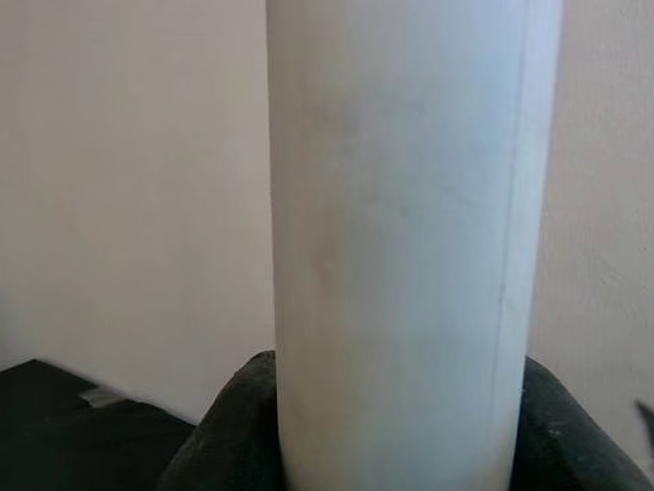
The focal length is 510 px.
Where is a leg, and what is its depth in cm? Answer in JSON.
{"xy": [399, 253], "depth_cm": 5.6}
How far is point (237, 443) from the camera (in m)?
0.064
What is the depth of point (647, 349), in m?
0.319
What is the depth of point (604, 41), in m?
0.284
